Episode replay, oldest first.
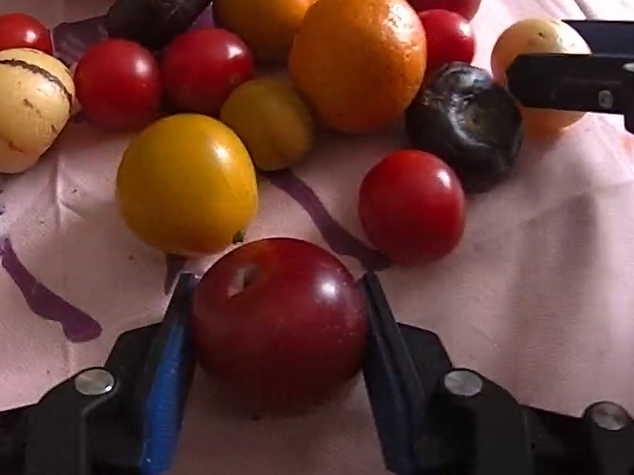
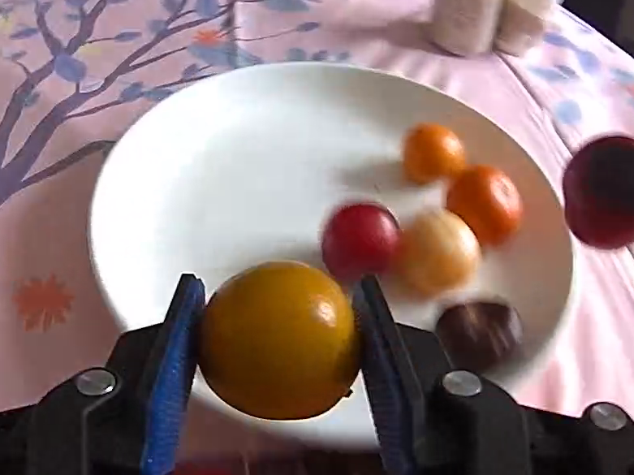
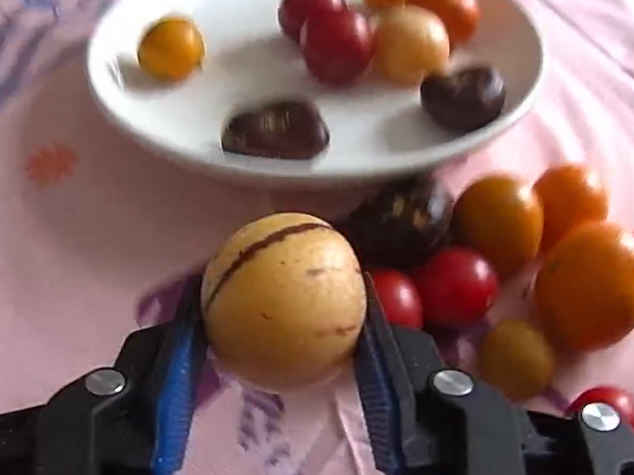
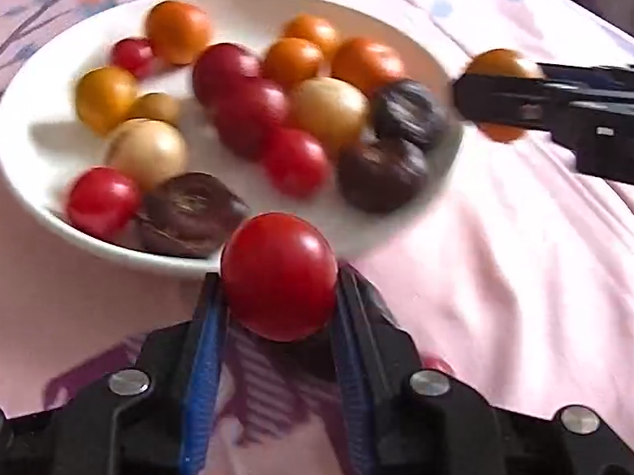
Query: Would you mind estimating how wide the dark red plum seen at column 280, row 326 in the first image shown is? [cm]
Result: approximately 3.7 centimeters
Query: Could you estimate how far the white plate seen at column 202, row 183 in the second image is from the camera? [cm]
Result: approximately 28.9 centimeters
